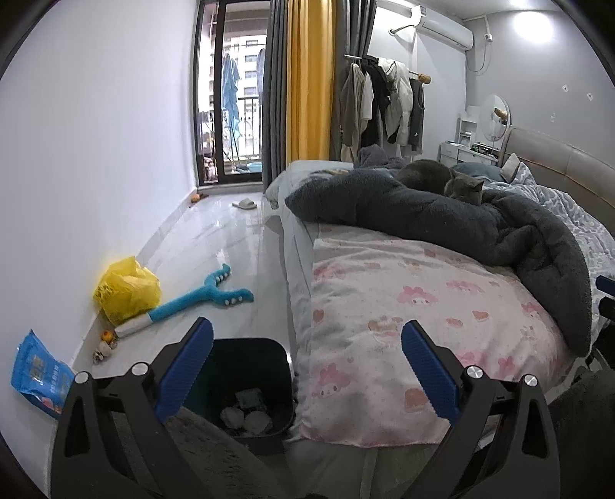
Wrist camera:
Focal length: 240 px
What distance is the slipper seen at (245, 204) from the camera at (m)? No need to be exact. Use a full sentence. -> From where the picture was taken, the slipper seen at (245, 204) is about 1.85 metres away.
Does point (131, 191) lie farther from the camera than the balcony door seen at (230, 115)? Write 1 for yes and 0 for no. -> 0
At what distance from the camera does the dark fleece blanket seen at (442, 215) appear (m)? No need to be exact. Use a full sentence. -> The camera sees the dark fleece blanket seen at (442, 215) at a depth of 0.48 metres.
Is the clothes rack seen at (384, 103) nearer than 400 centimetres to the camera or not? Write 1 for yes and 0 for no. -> 1
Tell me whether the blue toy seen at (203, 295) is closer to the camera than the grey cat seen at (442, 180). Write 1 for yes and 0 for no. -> 0
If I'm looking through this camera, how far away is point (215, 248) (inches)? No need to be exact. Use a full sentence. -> Point (215, 248) lies at roughly 52 inches from the camera.
